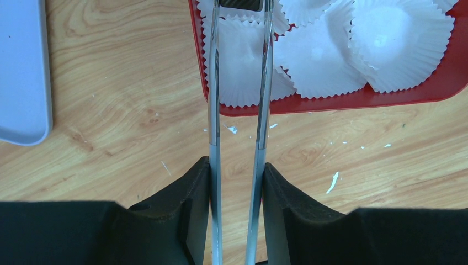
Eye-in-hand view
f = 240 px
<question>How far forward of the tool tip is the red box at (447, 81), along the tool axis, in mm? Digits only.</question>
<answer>61</answer>
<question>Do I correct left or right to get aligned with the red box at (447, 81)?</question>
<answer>right</answer>
